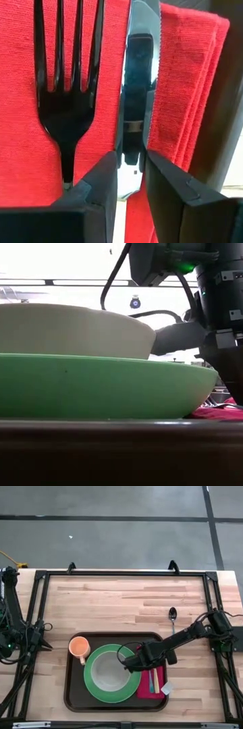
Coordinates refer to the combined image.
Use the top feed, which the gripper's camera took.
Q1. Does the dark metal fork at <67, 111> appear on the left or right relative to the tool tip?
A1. left

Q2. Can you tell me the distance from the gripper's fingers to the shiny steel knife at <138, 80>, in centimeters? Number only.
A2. 3.9

